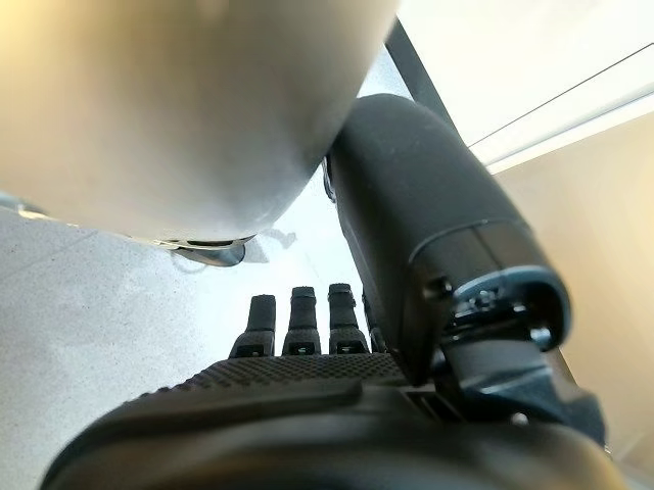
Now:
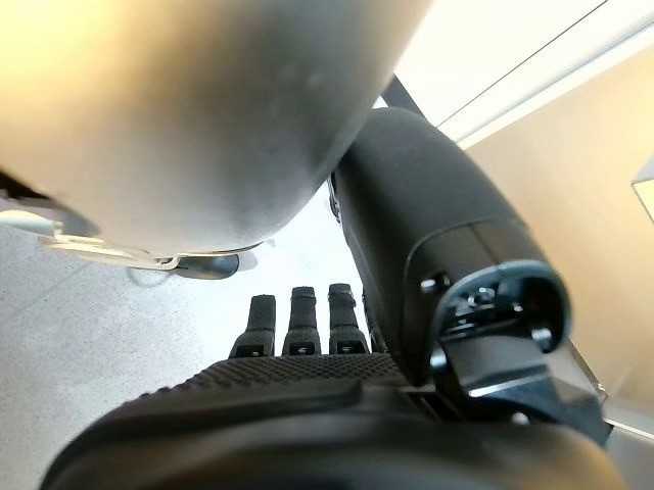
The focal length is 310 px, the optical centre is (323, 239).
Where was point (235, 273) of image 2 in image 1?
[240, 263]
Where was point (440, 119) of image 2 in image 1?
[471, 141]
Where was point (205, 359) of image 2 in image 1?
[195, 344]
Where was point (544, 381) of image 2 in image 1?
on the gripper
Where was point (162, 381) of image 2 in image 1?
[150, 358]
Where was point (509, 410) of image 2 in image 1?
on the gripper
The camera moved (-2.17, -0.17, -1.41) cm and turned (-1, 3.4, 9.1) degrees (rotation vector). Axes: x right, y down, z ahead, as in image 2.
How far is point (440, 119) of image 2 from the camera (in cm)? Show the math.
Same point in image 1: (471, 141)
Lens distortion: small
Without the rotation = (471, 141) rotated by (1, -3.4, -9.1) degrees = (433, 117)
Shift in x = 433 - 440 = -7 px, too small to triangulate
Depth ≈ 75.2 cm
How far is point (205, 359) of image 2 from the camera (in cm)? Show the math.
Same point in image 1: (195, 344)
Lens distortion: small
Without the rotation = (195, 344) rotated by (1, -3.4, -9.1) degrees = (192, 361)
Shift in x = 192 - 205 = -13 px
Pixels from centre = 192 - 323 = -131 px
Depth = (focal length × move right - pixels from centre × move ahead) / shift = (310 × (-2.17) - (-131) × (-1.41)) / (-13) = (-672.7 - 184.71) / (-13) = -857.41 / (-13) = 66.0 cm
